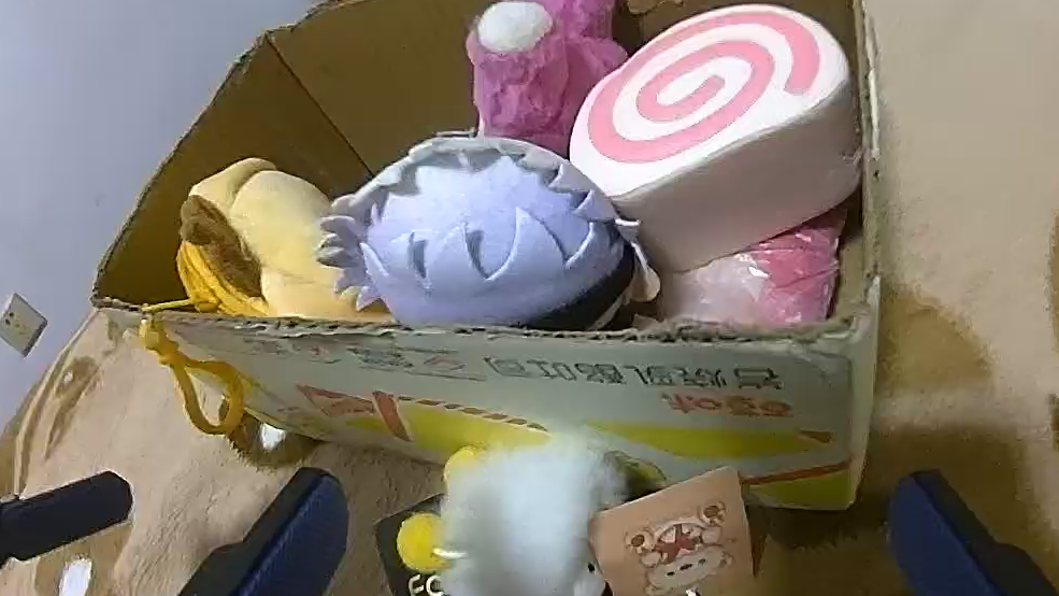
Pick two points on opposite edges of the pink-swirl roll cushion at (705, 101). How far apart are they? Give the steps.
Real size: about 6.8 cm
Endpoints: (673, 25), (764, 239)
Apparent size = sqrt((764 - 673)^2 + (239 - 25)^2) = 233 px
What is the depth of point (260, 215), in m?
0.188
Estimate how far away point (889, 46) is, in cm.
29.3
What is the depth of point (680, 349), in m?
0.106
